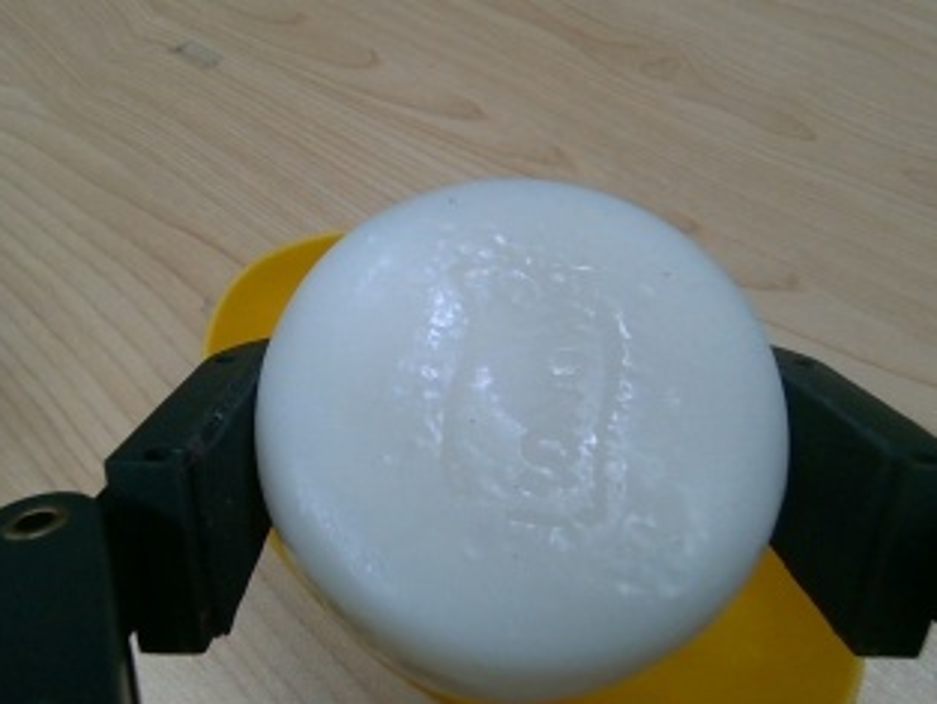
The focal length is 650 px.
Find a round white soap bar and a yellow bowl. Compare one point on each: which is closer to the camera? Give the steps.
Round white soap bar: pixel (525, 417), depth ≈ 7.3 cm
Yellow bowl: pixel (767, 666), depth ≈ 9.9 cm
Compare the depths: 7.3 < 9.9
Answer: round white soap bar
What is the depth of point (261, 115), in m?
0.233
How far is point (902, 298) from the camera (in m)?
0.185
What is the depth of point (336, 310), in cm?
8.1
